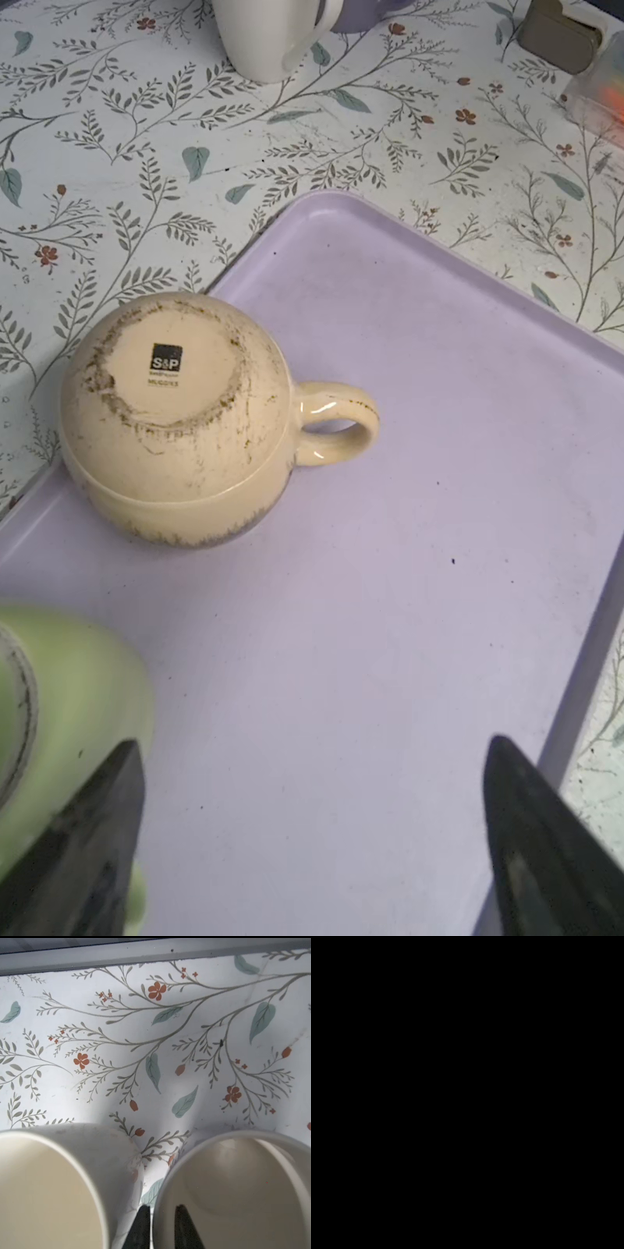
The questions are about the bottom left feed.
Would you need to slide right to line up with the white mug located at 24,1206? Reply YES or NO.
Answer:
NO
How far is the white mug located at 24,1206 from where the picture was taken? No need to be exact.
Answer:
about 115 mm
